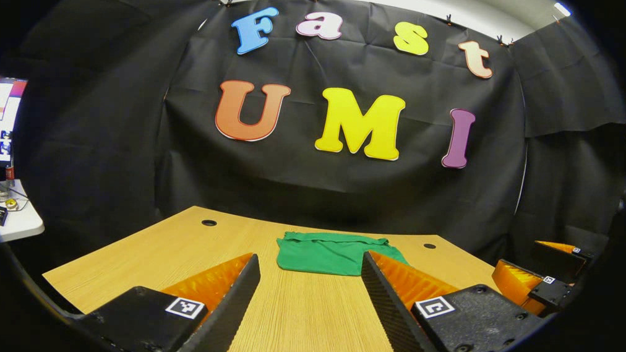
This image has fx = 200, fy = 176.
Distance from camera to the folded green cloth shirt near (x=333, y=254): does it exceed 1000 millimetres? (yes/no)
No

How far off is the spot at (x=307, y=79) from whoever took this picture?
The estimated depth of the spot at (x=307, y=79) from the camera is 731 millimetres.

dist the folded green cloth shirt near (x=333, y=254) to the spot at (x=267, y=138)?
Measured point to point, the folded green cloth shirt near (x=333, y=254) and the spot at (x=267, y=138) are 539 millimetres apart.

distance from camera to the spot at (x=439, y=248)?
The spot at (x=439, y=248) lies at roughly 589 millimetres from the camera.

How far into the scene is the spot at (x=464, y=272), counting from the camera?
From the lens, the spot at (x=464, y=272) is about 405 millimetres away.

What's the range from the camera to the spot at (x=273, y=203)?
In this image, the depth of the spot at (x=273, y=203) is roughly 799 millimetres.

